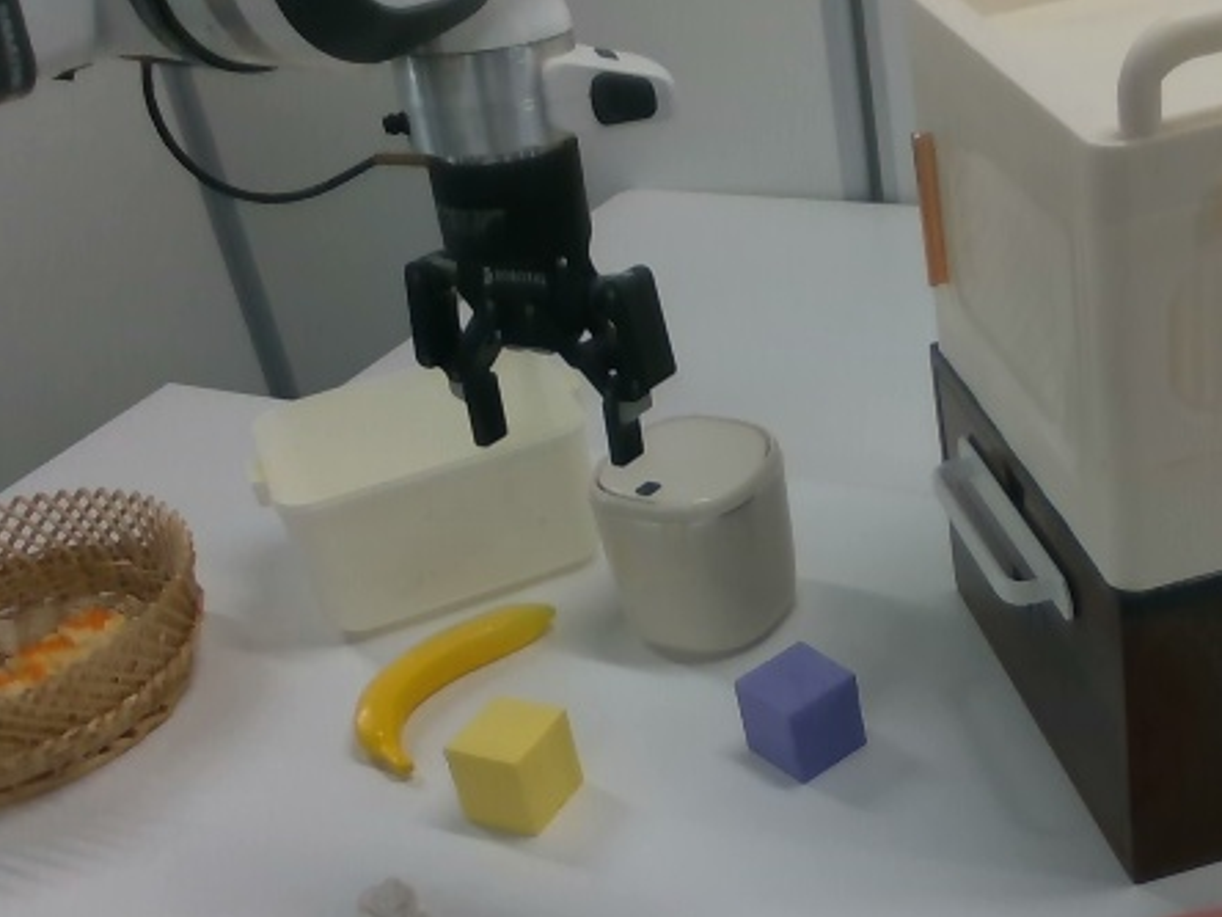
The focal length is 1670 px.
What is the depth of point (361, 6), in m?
0.69
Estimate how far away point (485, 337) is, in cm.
86.9
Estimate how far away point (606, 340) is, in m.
0.86
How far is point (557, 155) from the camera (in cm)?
82.5
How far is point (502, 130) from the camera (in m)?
0.78
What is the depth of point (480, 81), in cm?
77.2
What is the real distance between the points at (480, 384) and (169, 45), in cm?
23.5
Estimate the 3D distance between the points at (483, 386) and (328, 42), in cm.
24.5
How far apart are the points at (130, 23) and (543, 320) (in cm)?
22.7
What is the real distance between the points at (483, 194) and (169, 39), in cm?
15.1
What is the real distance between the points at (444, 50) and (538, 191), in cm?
7.6
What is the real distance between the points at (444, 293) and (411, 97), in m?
0.12
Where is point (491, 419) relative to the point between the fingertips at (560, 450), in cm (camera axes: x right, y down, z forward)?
-4.0, -1.8, 1.3
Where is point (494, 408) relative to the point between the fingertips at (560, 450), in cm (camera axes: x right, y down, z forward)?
-3.9, -2.4, 1.4
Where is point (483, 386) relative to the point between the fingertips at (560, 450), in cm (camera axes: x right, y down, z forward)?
-4.2, -3.5, 0.4
